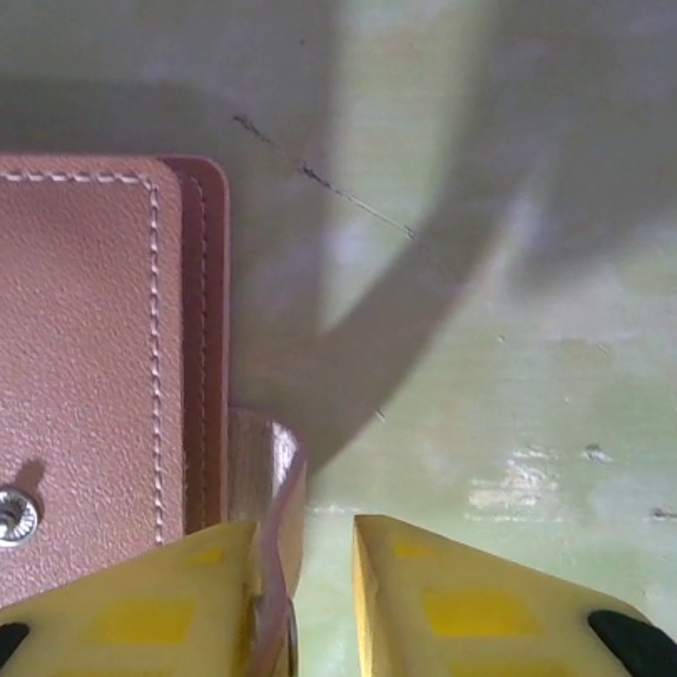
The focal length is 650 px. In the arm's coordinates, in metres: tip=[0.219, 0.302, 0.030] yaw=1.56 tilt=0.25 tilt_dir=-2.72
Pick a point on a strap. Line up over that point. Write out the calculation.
Strap: pixel (276, 514)
Spot straight below the gripper: (317, 493)
Gap right in the image: about -0.006 m
Gap up in the image: about 0.000 m
Image right, in the arm's axes = (cos(yaw), sin(yaw)) = (cos(1.56), sin(1.56)) = (0.011, 1.000)
Image up, in the arm's axes = (-sin(yaw), cos(yaw)) = (-1.000, 0.011)
Move = gap right * image right + gap up * image up = -0.006 * (0.011, 1.000) + 0.000 * (-1.000, 0.011) = (0.000, -0.006) m
Target = tip + move = (0.219, 0.302) + (0.000, -0.006) = (0.219, 0.296) m
Length of the move = sqrt(0.000^2 + (-0.006)^2) = 0.006 m
Already lined up (within 0.02 m)? 0.006 < 0.02, so yes
